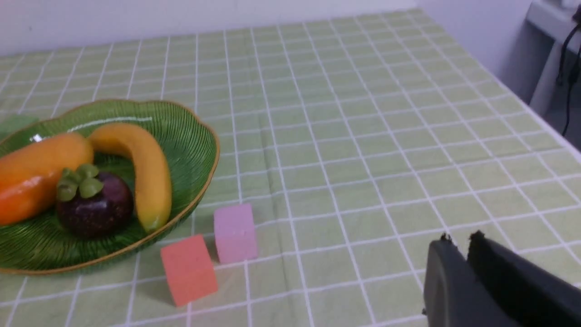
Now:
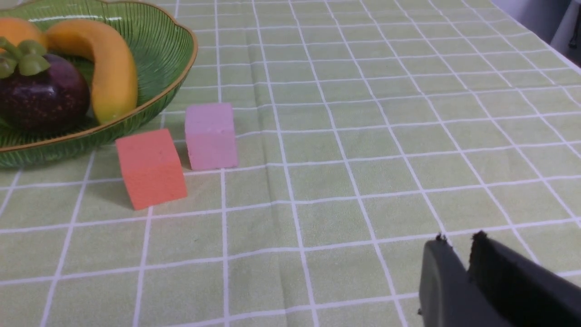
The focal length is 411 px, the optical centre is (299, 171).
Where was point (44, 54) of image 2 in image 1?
[97, 174]
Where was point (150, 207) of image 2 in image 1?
[189, 303]
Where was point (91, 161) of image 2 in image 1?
[137, 261]
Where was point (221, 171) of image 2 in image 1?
[245, 263]
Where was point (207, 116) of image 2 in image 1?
[231, 219]
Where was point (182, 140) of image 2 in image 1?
[211, 234]
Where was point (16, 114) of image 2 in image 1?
[77, 229]
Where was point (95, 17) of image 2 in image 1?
[129, 119]
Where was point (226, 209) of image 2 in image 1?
[251, 301]
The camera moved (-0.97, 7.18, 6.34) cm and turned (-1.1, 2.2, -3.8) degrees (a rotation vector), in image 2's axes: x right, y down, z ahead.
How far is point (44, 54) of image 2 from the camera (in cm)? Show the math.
In image 1: (97, 174)
Lens distortion: small
Corrected for the turn = (97, 174) rotated by (1.1, -2.2, 3.8) degrees = (77, 152)
Parallax in y = 152 - 54 = 98 px
Pixels from centre = 152 - 171 = -19 px
Depth = (focal length * move down - pixels from centre * move ahead) / parallax = (411 * 7.18 - (-19) * 6.34) / 98 = (2950.98 - (-120.46)) / 98 = 3071.44 / 98 = 31.3 cm
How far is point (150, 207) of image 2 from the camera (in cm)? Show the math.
In image 1: (189, 303)
Lens distortion: small
Corrected for the turn = (189, 303) rotated by (1.1, -2.2, 3.8) degrees = (164, 288)
Parallax in y = 288 - 207 = 81 px
Pixels from centre = 288 - 171 = 117 px
Depth = (focal length * move down - pixels from centre * move ahead) / parallax = (411 * 7.18 - 117 * 6.34) / 81 = (2950.98 - 741.78) / 81 = 2209.2 / 81 = 27.3 cm
